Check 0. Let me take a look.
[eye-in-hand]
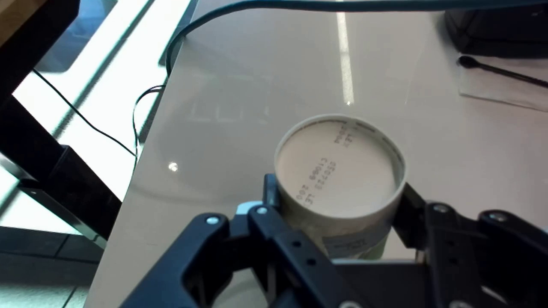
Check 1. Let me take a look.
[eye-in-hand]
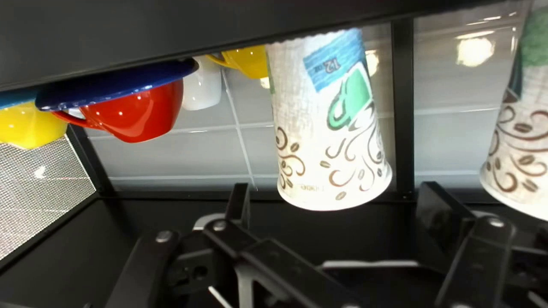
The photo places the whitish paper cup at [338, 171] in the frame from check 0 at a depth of 15cm.
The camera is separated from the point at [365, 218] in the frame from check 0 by 13cm.
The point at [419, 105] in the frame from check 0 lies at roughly 35cm from the camera.
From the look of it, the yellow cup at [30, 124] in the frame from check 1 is 32cm from the camera.
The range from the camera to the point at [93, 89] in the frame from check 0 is 157cm.
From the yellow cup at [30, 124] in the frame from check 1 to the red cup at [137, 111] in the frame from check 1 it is 16cm.
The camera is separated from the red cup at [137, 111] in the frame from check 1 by 25cm.
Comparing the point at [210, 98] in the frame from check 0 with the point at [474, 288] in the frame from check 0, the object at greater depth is the point at [210, 98] in the frame from check 0.
